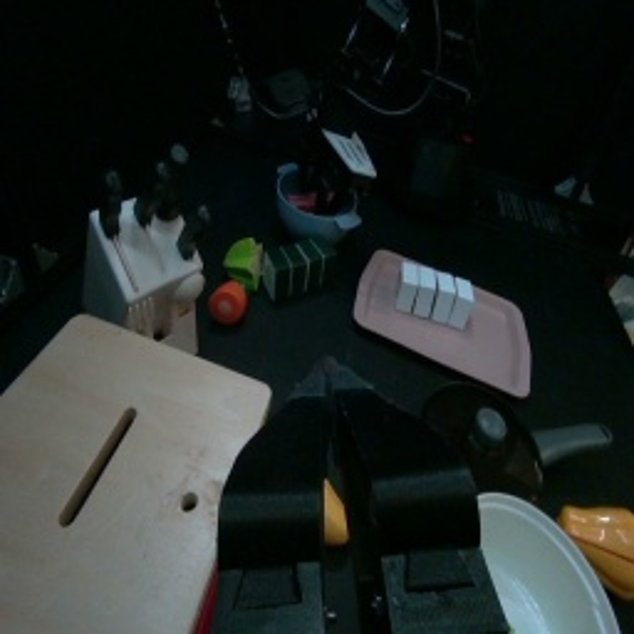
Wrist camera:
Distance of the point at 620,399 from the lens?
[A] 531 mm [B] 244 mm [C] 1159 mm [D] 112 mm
A
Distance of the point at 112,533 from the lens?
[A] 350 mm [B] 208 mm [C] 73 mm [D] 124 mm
B
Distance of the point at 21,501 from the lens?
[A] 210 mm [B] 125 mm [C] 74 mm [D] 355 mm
A
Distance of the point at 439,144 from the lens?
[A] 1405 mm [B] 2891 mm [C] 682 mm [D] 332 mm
C
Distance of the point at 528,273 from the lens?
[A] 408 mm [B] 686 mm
B
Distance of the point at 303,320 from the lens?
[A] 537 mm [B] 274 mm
A
